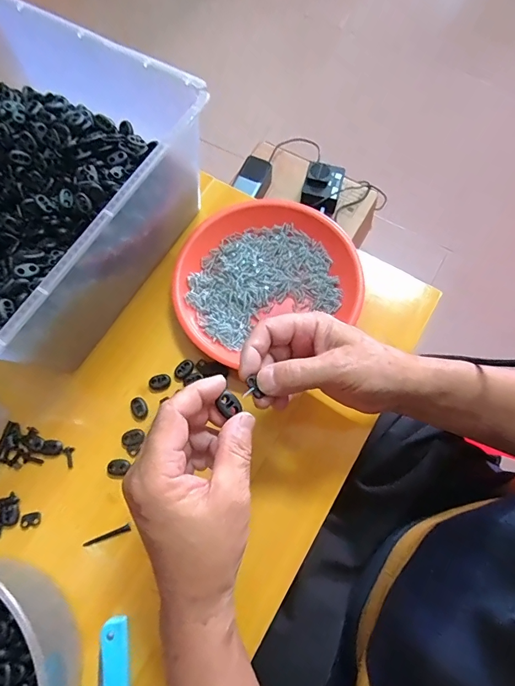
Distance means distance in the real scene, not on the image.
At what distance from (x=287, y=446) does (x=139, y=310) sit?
273 millimetres

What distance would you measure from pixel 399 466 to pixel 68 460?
0.349m

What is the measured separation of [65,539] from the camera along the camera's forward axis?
1.187 ft

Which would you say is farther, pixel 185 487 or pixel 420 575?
pixel 420 575

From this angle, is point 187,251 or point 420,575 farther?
point 187,251

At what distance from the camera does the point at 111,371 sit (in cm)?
49.1

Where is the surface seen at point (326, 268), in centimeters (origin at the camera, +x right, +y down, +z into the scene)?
(7.5, -8.1, 43.0)

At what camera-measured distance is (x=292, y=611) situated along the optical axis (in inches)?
14.85

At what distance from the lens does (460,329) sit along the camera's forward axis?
43.44 inches

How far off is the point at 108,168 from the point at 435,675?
49.8 cm

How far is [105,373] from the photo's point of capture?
1.612 ft

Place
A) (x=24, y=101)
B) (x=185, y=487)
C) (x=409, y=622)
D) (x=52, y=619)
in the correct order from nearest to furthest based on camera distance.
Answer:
(x=185, y=487)
(x=409, y=622)
(x=52, y=619)
(x=24, y=101)

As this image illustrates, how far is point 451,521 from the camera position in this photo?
13.58 inches

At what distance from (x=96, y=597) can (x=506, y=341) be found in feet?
3.671

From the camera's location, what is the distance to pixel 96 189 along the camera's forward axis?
1.273 feet

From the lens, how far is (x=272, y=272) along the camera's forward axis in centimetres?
42.9

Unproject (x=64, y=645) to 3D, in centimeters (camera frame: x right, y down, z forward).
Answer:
(-16.2, 25.3, 33.0)

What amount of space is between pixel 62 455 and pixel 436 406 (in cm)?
34.6

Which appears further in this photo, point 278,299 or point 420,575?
point 278,299

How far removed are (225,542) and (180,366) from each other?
0.205 metres

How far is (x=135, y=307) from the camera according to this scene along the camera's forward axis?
52.7 centimetres

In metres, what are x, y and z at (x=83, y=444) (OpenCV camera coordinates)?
(-0.185, 0.108, 0.420)

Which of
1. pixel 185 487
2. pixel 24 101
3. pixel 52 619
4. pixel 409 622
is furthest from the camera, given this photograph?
pixel 24 101
